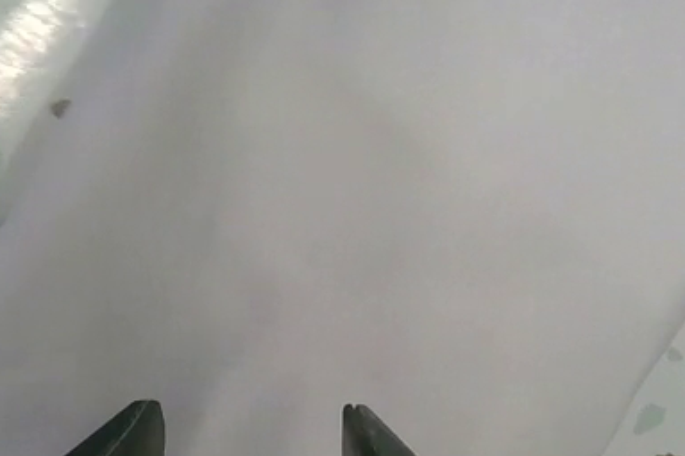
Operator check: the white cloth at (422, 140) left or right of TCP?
right
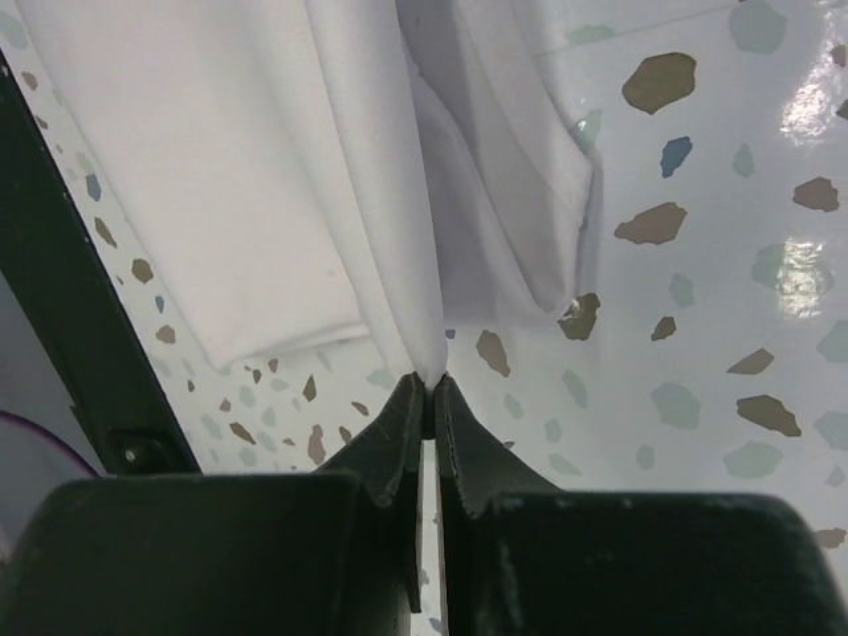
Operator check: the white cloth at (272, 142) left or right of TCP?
left
